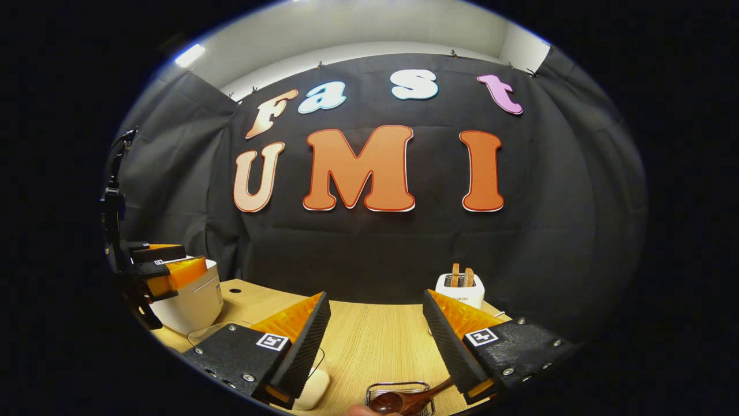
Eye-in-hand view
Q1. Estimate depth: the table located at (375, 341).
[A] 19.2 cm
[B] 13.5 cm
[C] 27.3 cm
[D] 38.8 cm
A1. D

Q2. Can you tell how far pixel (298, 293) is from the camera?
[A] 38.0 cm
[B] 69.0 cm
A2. B

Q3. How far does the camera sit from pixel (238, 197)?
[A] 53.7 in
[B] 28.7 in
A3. B

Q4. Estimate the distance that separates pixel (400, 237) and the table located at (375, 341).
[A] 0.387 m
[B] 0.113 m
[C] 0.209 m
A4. A

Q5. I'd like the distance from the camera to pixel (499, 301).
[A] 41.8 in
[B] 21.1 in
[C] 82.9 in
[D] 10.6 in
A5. B

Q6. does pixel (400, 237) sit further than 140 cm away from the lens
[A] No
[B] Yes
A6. A

